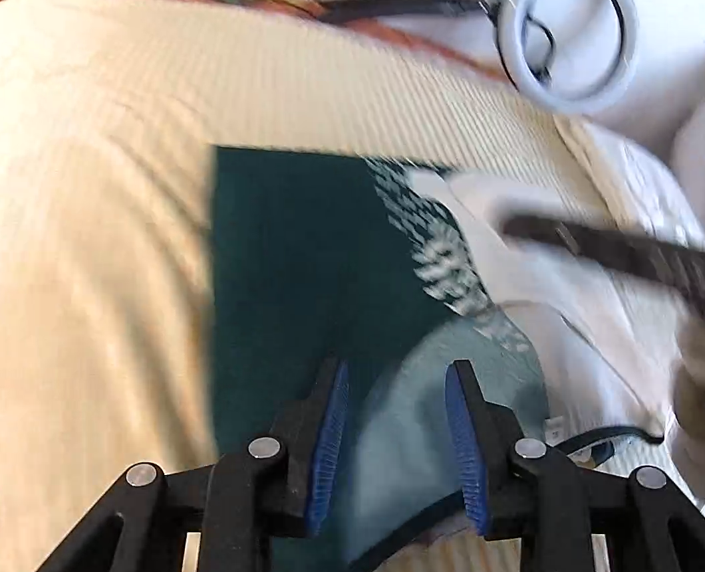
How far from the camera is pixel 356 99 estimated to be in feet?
0.93

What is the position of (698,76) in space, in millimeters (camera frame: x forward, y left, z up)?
(517, -690, 424)

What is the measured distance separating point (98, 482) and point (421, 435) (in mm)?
121

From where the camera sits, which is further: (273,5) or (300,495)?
(273,5)

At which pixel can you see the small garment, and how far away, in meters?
[291, 273], 0.173 meters

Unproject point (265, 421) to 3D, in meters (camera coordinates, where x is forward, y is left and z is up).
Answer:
(0.137, 0.031, -0.048)

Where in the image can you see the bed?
[25,246]

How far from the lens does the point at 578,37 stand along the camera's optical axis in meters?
0.47

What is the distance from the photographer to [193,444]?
12.7 cm

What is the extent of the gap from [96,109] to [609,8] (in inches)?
25.75

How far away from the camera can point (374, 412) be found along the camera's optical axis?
0.492ft

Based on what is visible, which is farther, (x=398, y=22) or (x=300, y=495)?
(x=398, y=22)

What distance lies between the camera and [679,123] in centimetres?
63.8

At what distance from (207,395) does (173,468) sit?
0.03 m

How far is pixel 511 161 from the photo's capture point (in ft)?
1.05

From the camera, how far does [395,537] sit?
126 mm

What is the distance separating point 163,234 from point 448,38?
0.48 m

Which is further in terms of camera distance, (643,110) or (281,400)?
(643,110)

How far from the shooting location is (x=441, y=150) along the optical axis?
0.28 m
